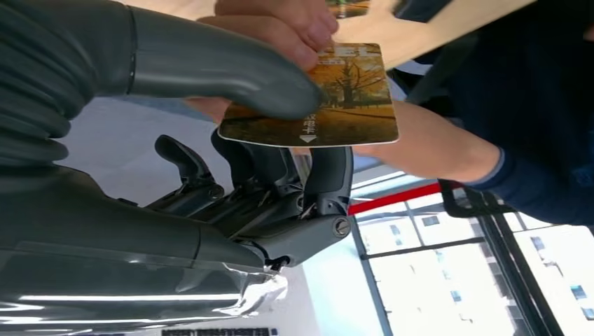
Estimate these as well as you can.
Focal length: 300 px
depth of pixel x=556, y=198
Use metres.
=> 0.427 metres or so.
